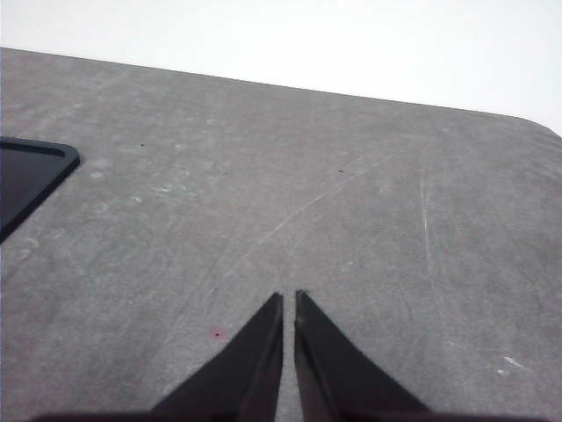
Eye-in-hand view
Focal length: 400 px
What is the depth value of point x=169, y=146? (in mm) Roughly is fine.
=> 452 mm
What is the depth value of the tray at pixel x=26, y=180? (in mm) Roughly is fine.
=> 355 mm
What is the depth value of point x=75, y=397? (in mm) Roughly is fine.
=> 207 mm
What is the depth value of point x=66, y=77? (in mm) Roughly is fine.
=> 593 mm
What is the depth value of point x=512, y=149? (in mm) Roughly is fine.
=> 582 mm
